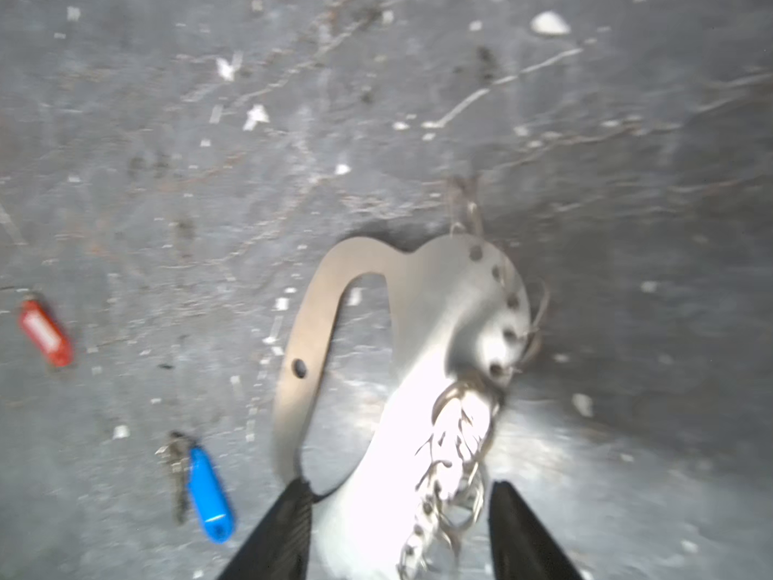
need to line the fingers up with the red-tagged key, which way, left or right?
left
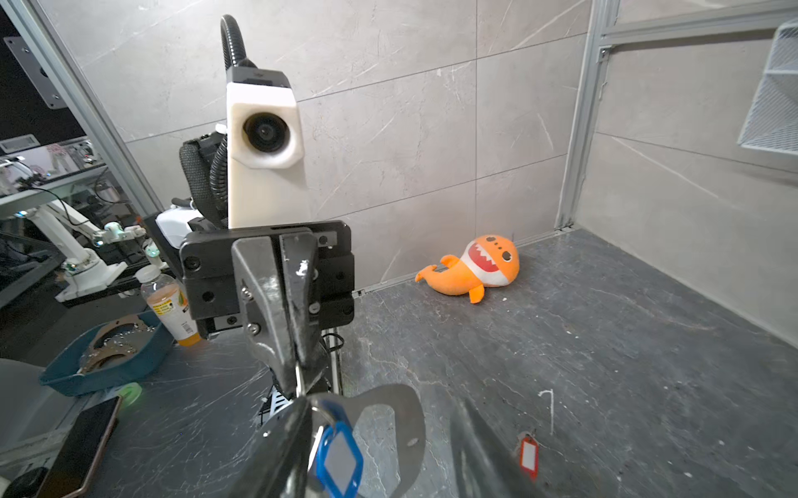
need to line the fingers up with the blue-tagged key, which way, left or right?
left
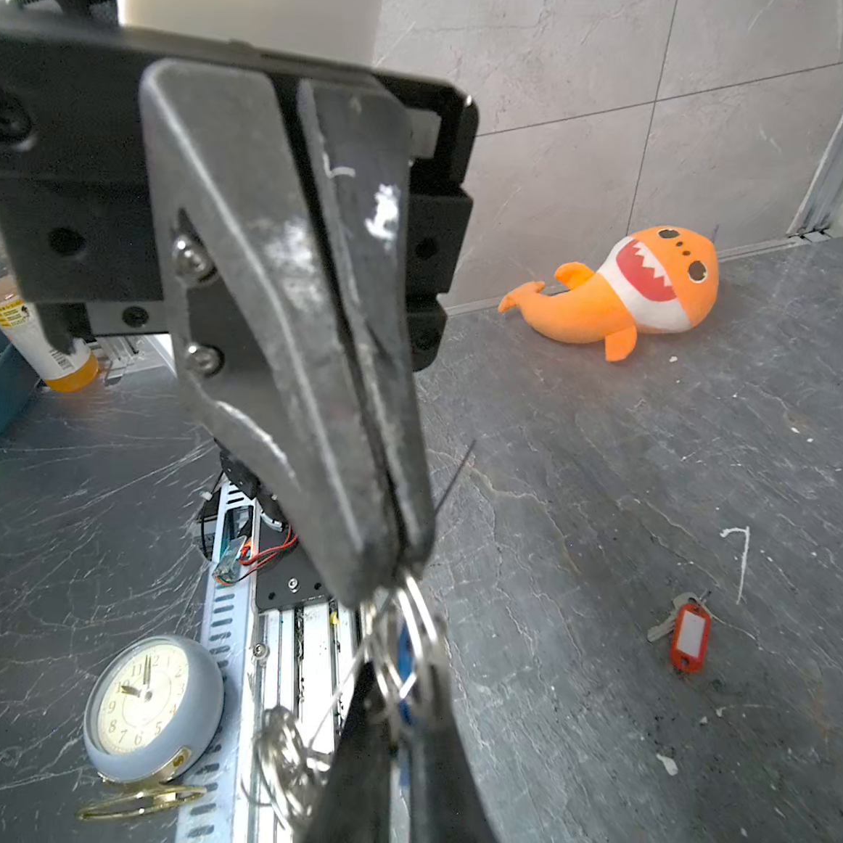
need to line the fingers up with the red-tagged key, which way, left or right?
right
